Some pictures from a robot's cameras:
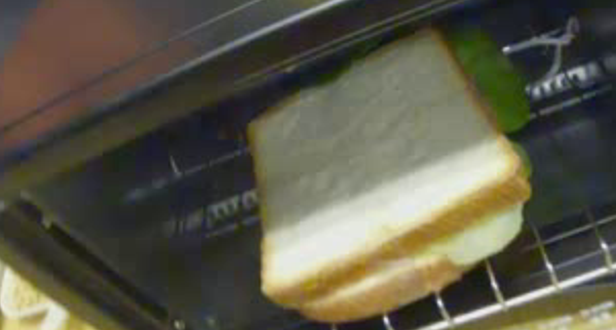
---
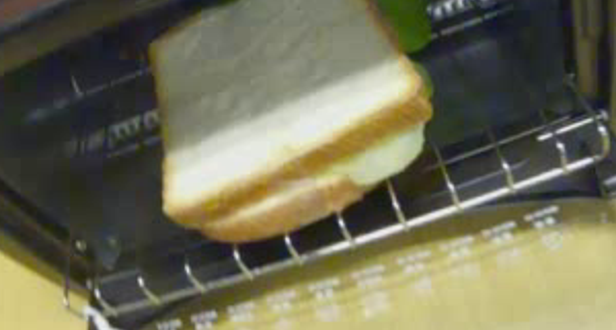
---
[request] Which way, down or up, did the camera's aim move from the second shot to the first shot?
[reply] up
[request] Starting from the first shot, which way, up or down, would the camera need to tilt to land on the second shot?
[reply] down
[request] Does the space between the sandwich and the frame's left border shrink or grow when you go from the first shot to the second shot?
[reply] shrink
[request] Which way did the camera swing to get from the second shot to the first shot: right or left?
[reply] left
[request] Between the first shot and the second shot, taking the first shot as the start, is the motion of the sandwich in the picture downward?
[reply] no
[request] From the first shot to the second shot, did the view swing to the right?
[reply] yes
